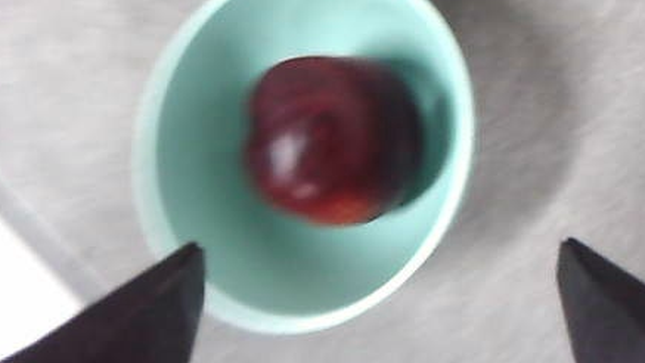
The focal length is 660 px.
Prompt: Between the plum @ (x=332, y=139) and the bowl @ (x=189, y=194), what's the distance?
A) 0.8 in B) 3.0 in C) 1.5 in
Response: B)

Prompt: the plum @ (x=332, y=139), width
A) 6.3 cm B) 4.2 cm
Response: A)

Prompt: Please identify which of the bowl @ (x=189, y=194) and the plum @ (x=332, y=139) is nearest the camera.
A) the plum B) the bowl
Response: A)

